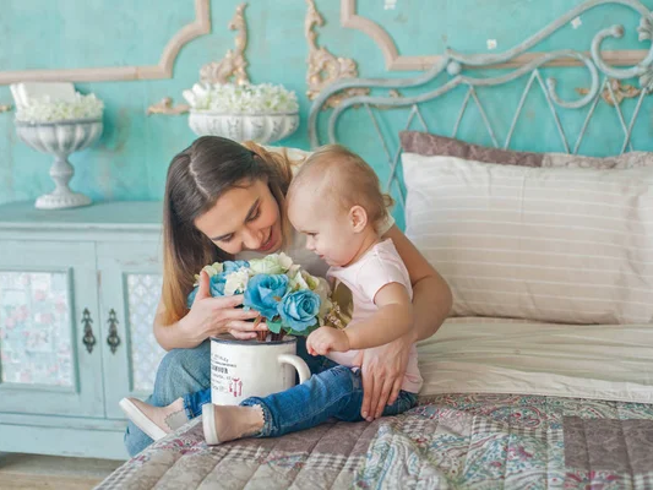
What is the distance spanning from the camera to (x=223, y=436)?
1454mm

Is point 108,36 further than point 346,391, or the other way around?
point 108,36

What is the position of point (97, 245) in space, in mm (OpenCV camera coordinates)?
(-713, 2, 2674)

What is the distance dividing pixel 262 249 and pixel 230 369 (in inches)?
14.1

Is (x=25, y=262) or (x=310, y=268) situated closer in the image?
(x=310, y=268)

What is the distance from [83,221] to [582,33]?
1648 millimetres

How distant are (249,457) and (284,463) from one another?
0.06 meters

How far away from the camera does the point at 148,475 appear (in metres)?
1.35

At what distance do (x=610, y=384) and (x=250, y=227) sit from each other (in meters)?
0.79

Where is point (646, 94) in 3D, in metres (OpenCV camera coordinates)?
(0.97, -0.46, 2.62)

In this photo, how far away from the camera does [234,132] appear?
265 centimetres

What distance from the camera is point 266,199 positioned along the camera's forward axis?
1.80 meters

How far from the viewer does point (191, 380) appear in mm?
1842

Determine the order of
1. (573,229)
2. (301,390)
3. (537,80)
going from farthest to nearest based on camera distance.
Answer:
1. (537,80)
2. (573,229)
3. (301,390)

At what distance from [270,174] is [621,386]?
848 mm

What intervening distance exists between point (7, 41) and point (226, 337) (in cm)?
195

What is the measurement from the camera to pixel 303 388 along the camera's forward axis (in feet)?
5.07

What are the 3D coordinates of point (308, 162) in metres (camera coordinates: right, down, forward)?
(-0.04, -0.17, 1.73)

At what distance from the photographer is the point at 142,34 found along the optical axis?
9.84 feet

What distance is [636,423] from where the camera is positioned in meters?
1.56

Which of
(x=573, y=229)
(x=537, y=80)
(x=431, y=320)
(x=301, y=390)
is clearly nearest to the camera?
(x=301, y=390)

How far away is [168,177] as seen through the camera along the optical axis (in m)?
1.81
